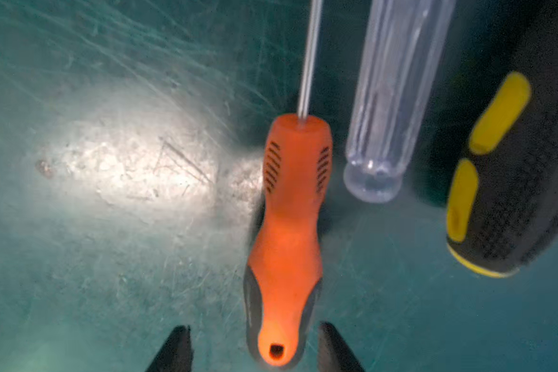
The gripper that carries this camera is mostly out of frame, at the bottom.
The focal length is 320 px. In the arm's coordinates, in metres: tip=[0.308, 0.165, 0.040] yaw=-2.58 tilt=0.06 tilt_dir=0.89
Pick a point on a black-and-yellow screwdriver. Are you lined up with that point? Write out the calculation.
Black-and-yellow screwdriver: pixel (531, 150)
Where the gripper would land: (248, 327)
Error right in the image ≈ 0.061 m
Error up in the image ≈ 0.062 m
Image right, in the arm's axes = (cos(yaw), sin(yaw)) = (cos(-2.58), sin(-2.58)) = (-0.846, -0.533)
Image up, in the arm's axes = (-sin(yaw), cos(yaw)) = (0.533, -0.846)
Move = error right × image right + error up × image up = 0.061 × (-0.846, -0.533) + 0.062 × (0.533, -0.846) = (-0.019, -0.085) m
Goal = tip + move = (0.308, 0.165) + (-0.019, -0.085) = (0.289, 0.080) m
Distance to move = √((-0.019)² + (-0.085)²) = 0.087 m
Lined up (within 0.02 m)? 0.087 ≥ 0.02, so no
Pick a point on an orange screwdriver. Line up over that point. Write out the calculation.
Orange screwdriver: pixel (283, 273)
Where the gripper would land: (248, 327)
Error right in the image ≈ 0.010 m
Error up in the image ≈ 0.021 m
Image right, in the arm's axes = (cos(yaw), sin(yaw)) = (cos(-2.58), sin(-2.58)) = (-0.846, -0.533)
Image up, in the arm's axes = (-sin(yaw), cos(yaw)) = (0.533, -0.846)
Move = error right × image right + error up × image up = 0.010 × (-0.846, -0.533) + 0.021 × (0.533, -0.846) = (0.003, -0.023) m
Goal = tip + move = (0.308, 0.165) + (0.003, -0.023) = (0.311, 0.142) m
Distance to move = √(0.003² + (-0.023)²) = 0.023 m
Lined up before moving (within 0.02 m)? 0.023 ≥ 0.02, so no
